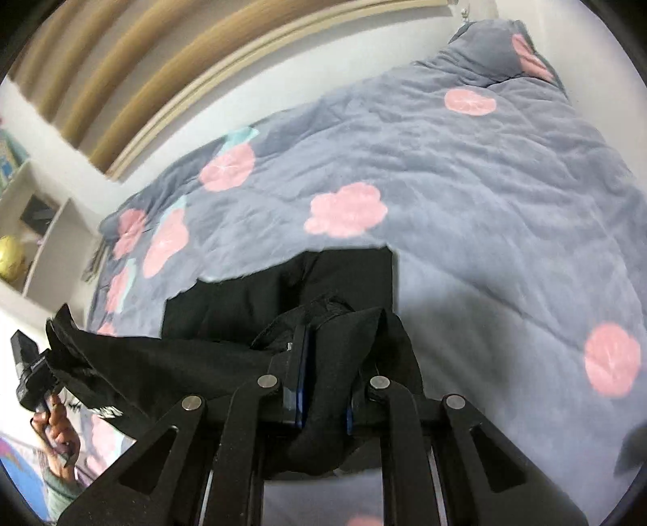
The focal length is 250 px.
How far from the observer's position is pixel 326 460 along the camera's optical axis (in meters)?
0.066

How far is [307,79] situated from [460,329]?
30.59 inches

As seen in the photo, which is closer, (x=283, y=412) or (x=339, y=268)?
(x=283, y=412)

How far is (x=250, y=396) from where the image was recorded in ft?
0.221

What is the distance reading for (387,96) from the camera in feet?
1.665

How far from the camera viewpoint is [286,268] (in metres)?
0.375

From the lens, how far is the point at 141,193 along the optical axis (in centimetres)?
82.1

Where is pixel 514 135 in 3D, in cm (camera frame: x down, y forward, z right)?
(-25.9, 32.2, 37.4)

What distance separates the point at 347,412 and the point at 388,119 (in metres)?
0.580

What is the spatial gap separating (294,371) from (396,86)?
2.267 ft

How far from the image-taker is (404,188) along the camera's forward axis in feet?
1.280

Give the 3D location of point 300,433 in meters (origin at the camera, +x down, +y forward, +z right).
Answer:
(0.052, 0.065, -0.007)

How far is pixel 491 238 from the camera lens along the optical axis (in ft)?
0.957

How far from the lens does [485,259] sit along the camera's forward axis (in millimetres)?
286

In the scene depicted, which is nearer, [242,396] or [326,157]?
[242,396]

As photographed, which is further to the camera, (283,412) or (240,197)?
(240,197)

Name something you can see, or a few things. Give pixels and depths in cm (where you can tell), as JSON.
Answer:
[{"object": "grey blanket", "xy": [464, 182], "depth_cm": 34.5}, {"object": "shelf", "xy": [36, 226]}]

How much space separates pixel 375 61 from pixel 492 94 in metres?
0.374
